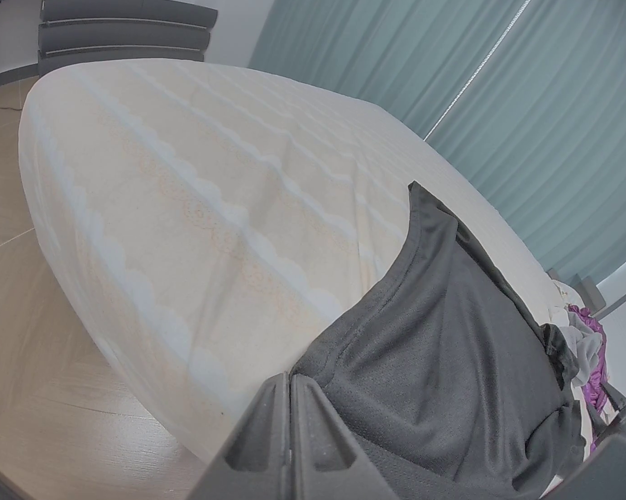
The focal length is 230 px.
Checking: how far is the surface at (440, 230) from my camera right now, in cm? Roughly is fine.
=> 31
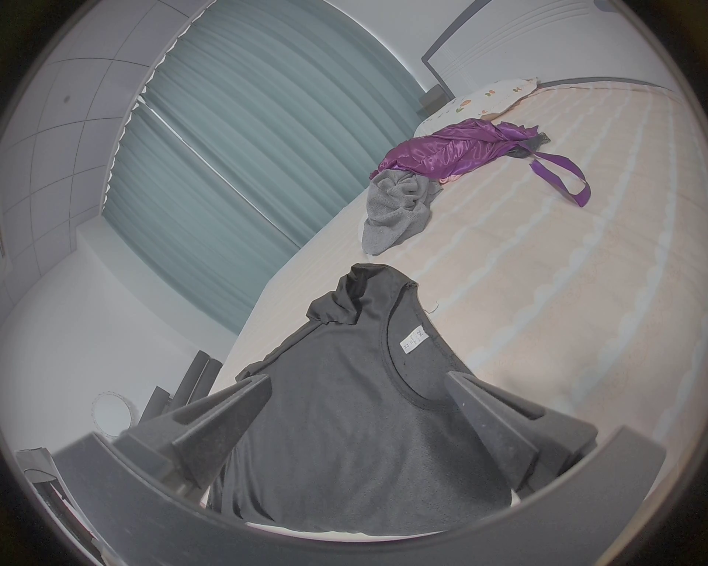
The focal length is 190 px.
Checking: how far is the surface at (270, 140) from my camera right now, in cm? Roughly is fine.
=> 121
